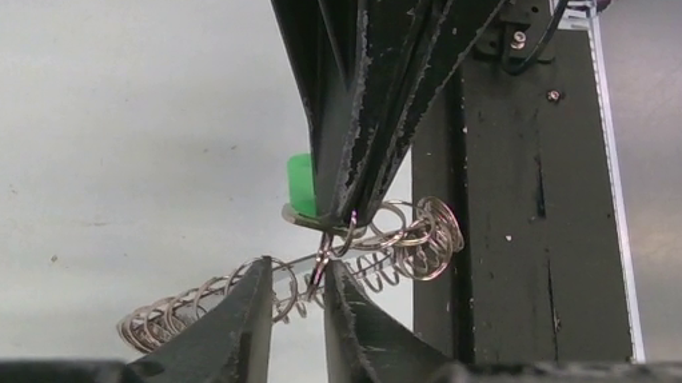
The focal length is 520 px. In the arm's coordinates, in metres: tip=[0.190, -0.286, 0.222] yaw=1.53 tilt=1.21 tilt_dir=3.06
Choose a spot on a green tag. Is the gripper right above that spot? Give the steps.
Green tag: at (302, 198)
Where the gripper would land: (271, 336)
Offset right in the image ≈ 0.002 m
Offset up in the image ≈ 0.019 m
Image right, in the arm's axes = (cos(yaw), sin(yaw)) = (cos(1.53), sin(1.53)) = (0.041, 0.999)
Image up, in the arm's axes = (-sin(yaw), cos(yaw)) = (-0.999, 0.041)
Move = offset right × image right + offset up × image up = 0.002 × (0.041, 0.999) + 0.019 × (-0.999, 0.041) = (-0.019, 0.003) m
Goal = tip + move = (0.190, -0.286) + (-0.019, 0.003) = (0.171, -0.283) m
Length of the move = √((-0.019)² + 0.003²) = 0.019 m
Lined up (within 0.02 m)? 0.019 < 0.02, so yes
